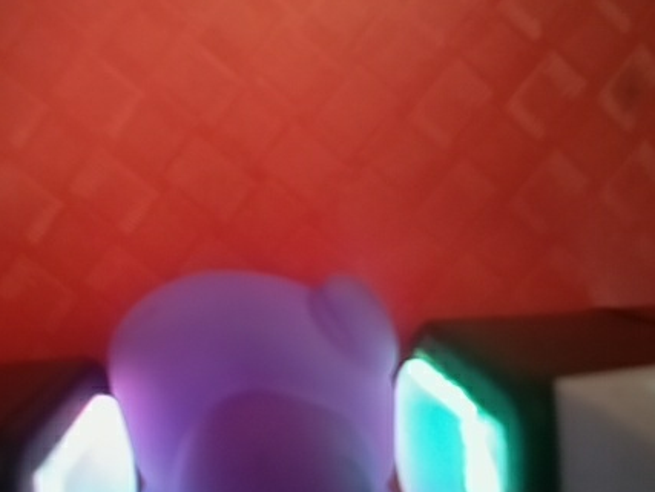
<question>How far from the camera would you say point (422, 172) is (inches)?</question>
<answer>2.5 in</answer>
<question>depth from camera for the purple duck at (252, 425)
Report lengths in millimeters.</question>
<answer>57 mm</answer>
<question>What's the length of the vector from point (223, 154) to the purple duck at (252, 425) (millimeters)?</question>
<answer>31 mm</answer>
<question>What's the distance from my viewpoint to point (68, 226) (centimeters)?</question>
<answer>5.8 cm</answer>
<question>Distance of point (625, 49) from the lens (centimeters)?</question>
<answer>6.3 cm</answer>
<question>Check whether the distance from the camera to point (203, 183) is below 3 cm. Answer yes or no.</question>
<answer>No</answer>
